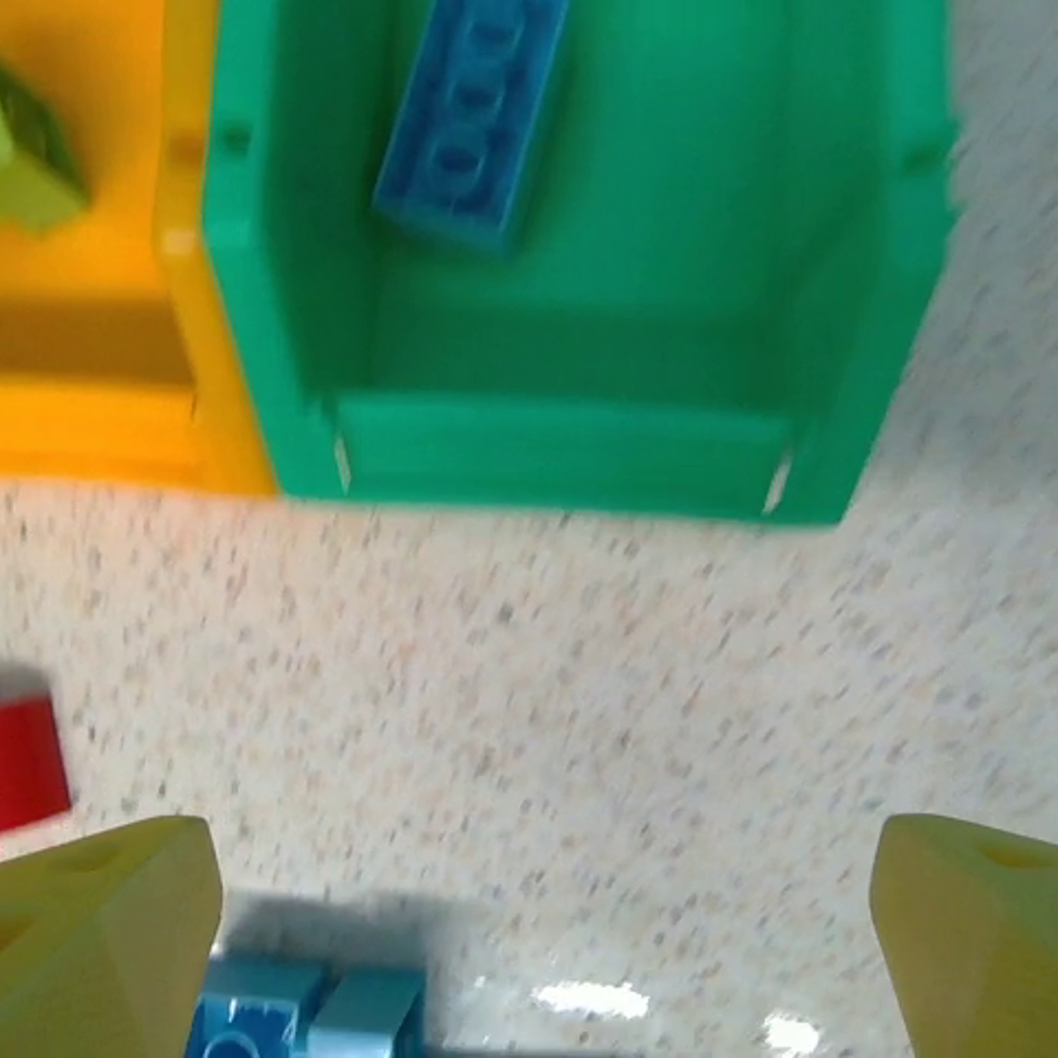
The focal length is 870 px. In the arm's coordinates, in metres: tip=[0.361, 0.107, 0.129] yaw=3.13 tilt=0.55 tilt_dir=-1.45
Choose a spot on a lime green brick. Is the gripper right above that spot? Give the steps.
Lime green brick: pixel (1, 155)
Going straight down, the gripper lands at: (580, 718)
Gap right in the picture ≈ -0.131 m
Gap up in the picture ≈ 0.132 m
Picture right, in the arm's axes = (cos(yaw), sin(yaw)) = (cos(3.13), sin(3.13)) = (-1.000, 0.012)
Picture up, in the arm's axes = (-sin(yaw), cos(yaw)) = (-0.012, -1.000)
Move = gap right × picture right + gap up × picture up = -0.131 × (-1.000, 0.012) + 0.132 × (-0.012, -1.000) = (0.129, -0.134) m
Goal = tip + move = (0.361, 0.107) + (0.129, -0.134) = (0.490, -0.027) m
Distance to move = √(0.129² + (-0.134)²) = 0.186 m
Lined up (within 0.02 m)? 0.186 ≥ 0.02, so no
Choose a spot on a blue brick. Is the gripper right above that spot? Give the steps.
Blue brick: pixel (258, 1003)
Going straight down, the gripper lands at: (580, 718)
Gap right in the picture ≈ -0.074 m
Gap up in the picture ≈ -0.064 m
Picture right, in the arm's axes = (cos(yaw), sin(yaw)) = (cos(3.13), sin(3.13)) = (-1.000, 0.012)
Picture up, in the arm's axes = (-sin(yaw), cos(yaw)) = (-0.012, -1.000)
Move = gap right × picture right + gap up × picture up = -0.074 × (-1.000, 0.012) + (-0.064) × (-0.012, -1.000) = (0.075, 0.063) m
Goal = tip + move = (0.361, 0.107) + (0.075, 0.063) = (0.436, 0.170) m
Distance to move = √(0.075² + 0.063²) = 0.098 m
Lined up (within 0.02 m)? 0.098 ≥ 0.02, so no
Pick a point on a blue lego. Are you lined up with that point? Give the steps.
Blue lego: pixel (466, 144)
Going straight down, the gripper lands at: (580, 718)
Gap right in the picture ≈ -0.024 m
Gap up in the picture ≈ 0.134 m
Picture right, in the arm's axes = (cos(yaw), sin(yaw)) = (cos(3.13), sin(3.13)) = (-1.000, 0.012)
Picture up, in the arm's axes = (-sin(yaw), cos(yaw)) = (-0.012, -1.000)
Move = gap right × picture right + gap up × picture up = -0.024 × (-1.000, 0.012) + 0.134 × (-0.012, -1.000) = (0.022, -0.134) m
Goal = tip + move = (0.361, 0.107) + (0.022, -0.134) = (0.383, -0.027) m
Distance to move = √(0.022² + (-0.134)²) = 0.136 m
Lined up (within 0.02 m)? 0.136 ≥ 0.02, so no
